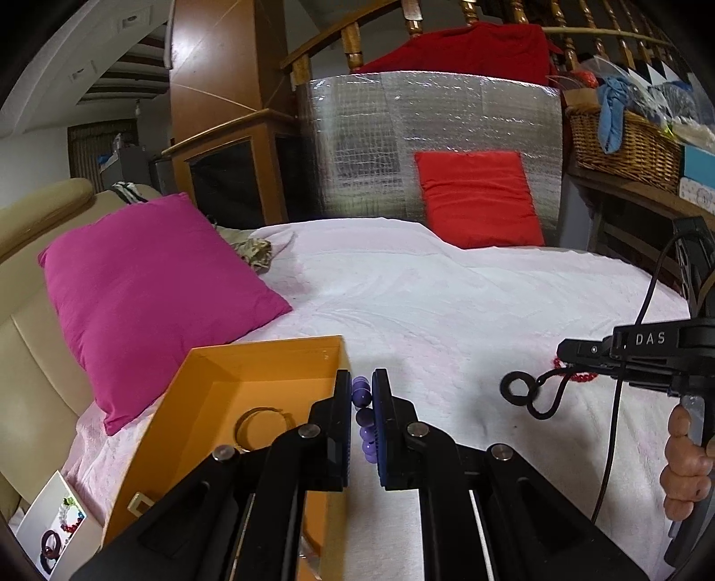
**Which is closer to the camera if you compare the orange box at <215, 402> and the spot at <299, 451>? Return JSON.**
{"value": "spot at <299, 451>"}

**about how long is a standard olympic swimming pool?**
50 metres

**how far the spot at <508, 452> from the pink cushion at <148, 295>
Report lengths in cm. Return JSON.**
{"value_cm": 42.7}

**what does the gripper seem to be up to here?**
it looks like bracelets and other loops are being sorted or moved between the sheet and the boxes.

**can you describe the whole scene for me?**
a black gripper is holding something with purple beads over a white sheet, next to an orange box and a small white box with bracelets in it. there's a magenta cushion on the left, a red one at the back, and a silvery foil-like panel behind that. another black gripper-like device labelled das is held by a hand on the right.

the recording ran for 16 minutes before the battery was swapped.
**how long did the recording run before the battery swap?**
16 minutes

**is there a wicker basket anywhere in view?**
yes, there's a wicker basket full of stuff at the upper right.

